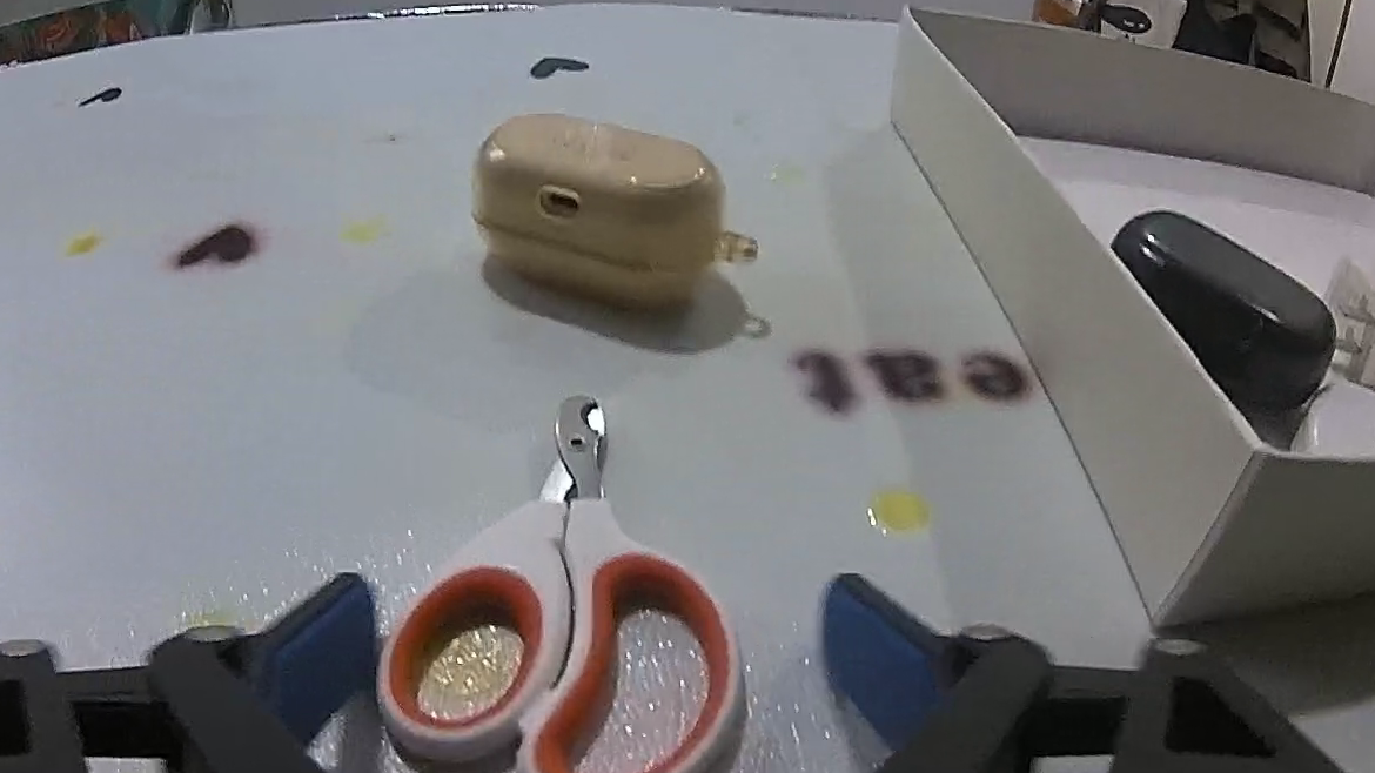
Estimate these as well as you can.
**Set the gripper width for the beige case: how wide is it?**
5.0 cm

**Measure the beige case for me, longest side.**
7.1 cm

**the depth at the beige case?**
22.2 cm

